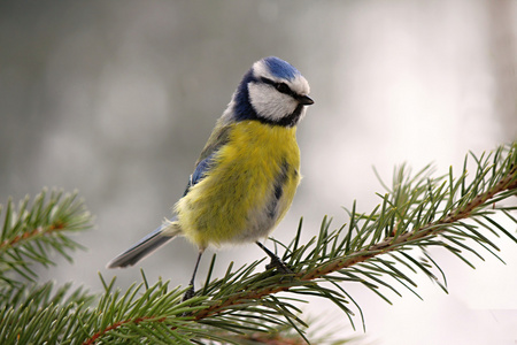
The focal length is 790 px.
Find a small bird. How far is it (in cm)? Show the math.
Pixel: (240, 169)
Opposite edges: (185, 298), (298, 73)
Size in pixels = √((298 − 185)² + (298 − 73)²) = 252 px
True size ≈ 9.6 cm
Depth = focal length × true size ÷ size in pixels = 790 × 9.6 ÷ 252 = 30.1 cm
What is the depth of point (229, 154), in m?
0.300
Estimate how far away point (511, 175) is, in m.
0.226
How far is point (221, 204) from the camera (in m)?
0.292
